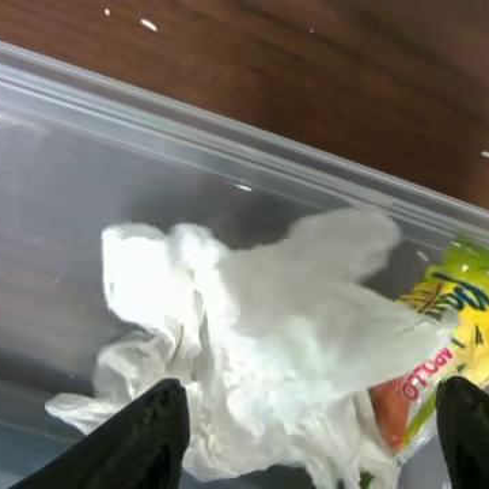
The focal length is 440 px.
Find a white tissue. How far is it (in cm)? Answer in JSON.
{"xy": [276, 338], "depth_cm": 14.8}
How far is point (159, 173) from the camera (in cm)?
19.1
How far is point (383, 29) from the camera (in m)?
0.20
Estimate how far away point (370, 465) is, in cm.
17.4
